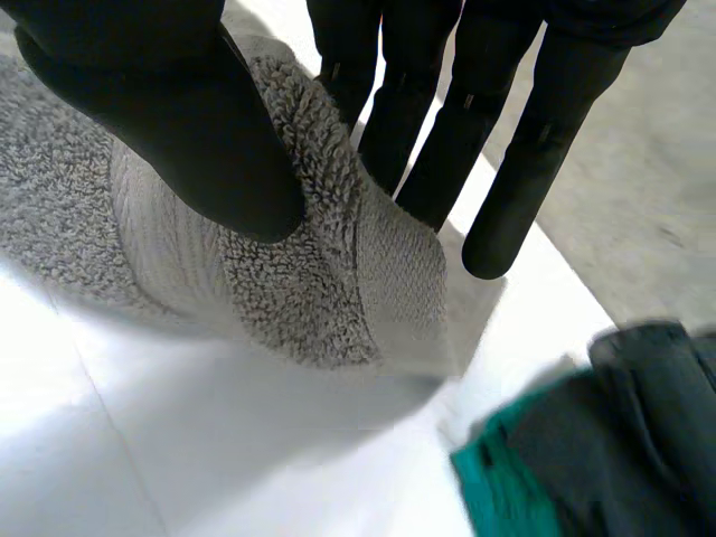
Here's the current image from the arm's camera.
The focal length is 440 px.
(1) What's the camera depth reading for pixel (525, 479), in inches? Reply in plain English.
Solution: Roughly 8.9 inches.
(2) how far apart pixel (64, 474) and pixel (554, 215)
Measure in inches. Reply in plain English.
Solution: 22.3 inches
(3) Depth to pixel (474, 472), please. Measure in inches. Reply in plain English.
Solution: Depth: 9.5 inches.
